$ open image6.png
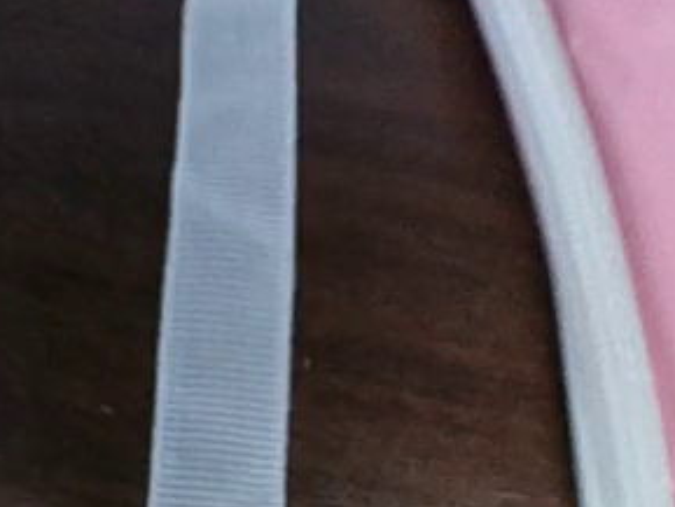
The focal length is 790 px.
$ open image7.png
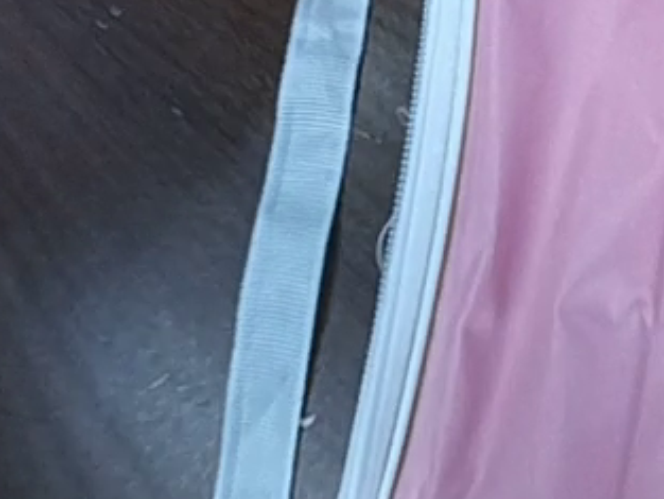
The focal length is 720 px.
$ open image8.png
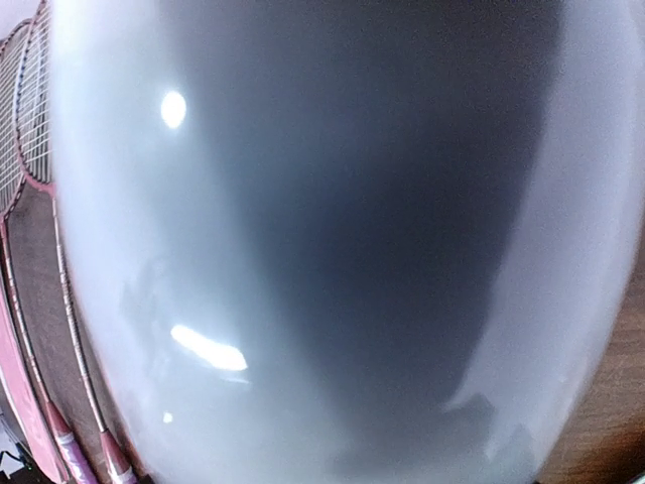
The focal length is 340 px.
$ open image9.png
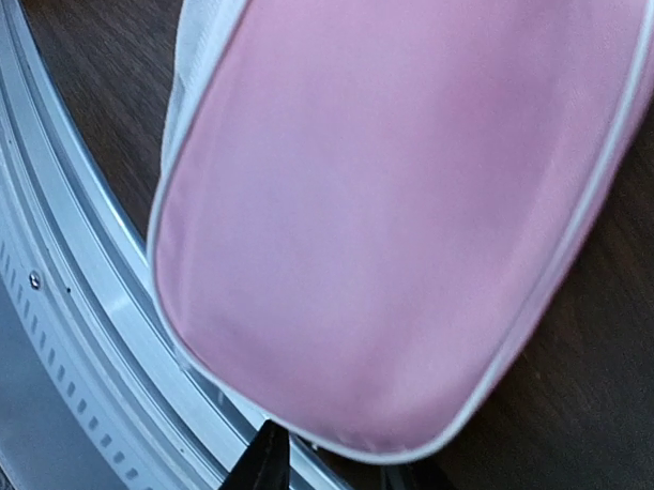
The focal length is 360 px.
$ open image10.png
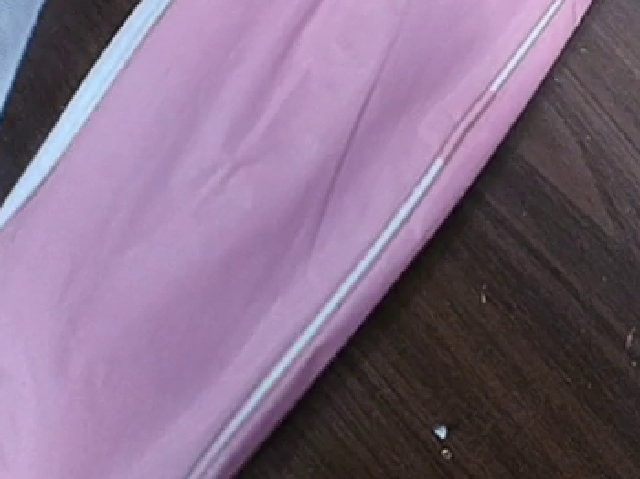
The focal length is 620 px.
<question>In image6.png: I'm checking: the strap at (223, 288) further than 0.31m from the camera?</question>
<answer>No.</answer>
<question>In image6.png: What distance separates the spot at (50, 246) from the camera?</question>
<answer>About 0.14m.</answer>
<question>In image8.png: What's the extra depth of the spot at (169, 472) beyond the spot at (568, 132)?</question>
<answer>About 0.09m.</answer>
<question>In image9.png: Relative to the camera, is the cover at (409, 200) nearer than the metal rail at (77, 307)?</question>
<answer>Yes.</answer>
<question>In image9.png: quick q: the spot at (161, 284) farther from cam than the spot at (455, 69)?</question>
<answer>Yes.</answer>
